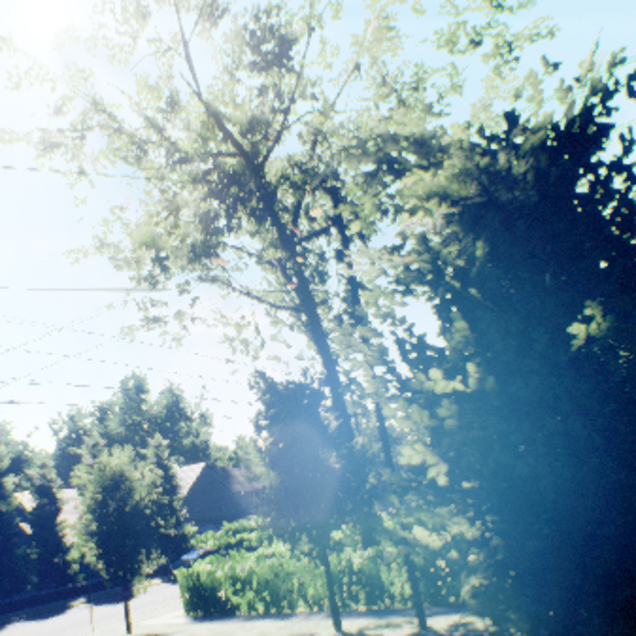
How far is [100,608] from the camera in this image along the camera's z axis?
27.6m

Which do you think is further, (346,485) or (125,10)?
(125,10)

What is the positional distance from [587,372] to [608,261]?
2.91 ft

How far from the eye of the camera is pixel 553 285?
481 centimetres

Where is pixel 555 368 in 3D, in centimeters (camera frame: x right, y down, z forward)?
(156, 37, 431)

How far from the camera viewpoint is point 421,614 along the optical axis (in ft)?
47.6

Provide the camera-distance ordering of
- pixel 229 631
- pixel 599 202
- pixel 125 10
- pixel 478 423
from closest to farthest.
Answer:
1. pixel 478 423
2. pixel 599 202
3. pixel 229 631
4. pixel 125 10

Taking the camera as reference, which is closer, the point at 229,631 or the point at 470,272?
the point at 470,272

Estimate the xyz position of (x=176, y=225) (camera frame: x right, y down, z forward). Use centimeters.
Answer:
(-588, -366, 2446)

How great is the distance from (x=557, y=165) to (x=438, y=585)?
15.2 metres

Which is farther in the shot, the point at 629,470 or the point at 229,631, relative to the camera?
the point at 229,631

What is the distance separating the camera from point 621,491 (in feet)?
12.6

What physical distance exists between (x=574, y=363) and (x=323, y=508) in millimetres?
12109

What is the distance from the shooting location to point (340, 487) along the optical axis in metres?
16.2

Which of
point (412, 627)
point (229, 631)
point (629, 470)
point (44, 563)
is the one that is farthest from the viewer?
point (44, 563)

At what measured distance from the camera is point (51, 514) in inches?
1411

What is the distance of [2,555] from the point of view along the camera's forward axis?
32.3m

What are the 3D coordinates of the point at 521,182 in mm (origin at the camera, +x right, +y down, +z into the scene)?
(1459, -968, 4840)

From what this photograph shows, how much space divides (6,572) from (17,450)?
9.48 m

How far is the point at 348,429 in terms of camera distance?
74.9 feet

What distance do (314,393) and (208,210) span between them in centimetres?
1031

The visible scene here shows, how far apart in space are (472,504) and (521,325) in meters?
1.41

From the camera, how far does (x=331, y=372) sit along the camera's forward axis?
2332 centimetres
